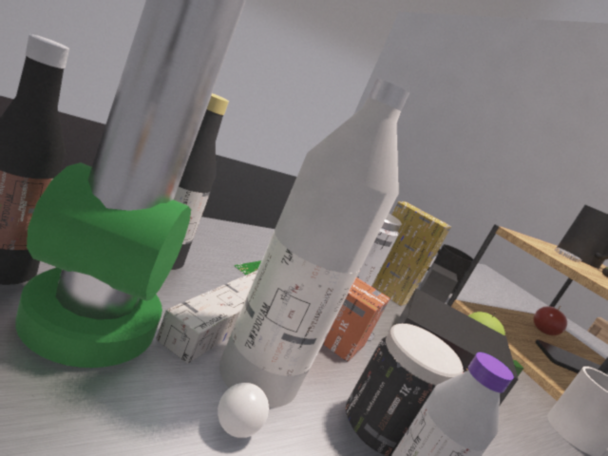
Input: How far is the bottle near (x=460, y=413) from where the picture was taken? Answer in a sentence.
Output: Its depth is about 31.6 centimeters.
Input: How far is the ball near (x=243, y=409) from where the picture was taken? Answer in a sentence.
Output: Its depth is about 33.2 centimeters.
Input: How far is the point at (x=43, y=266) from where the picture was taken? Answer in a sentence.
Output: Its depth is about 45.1 centimeters.
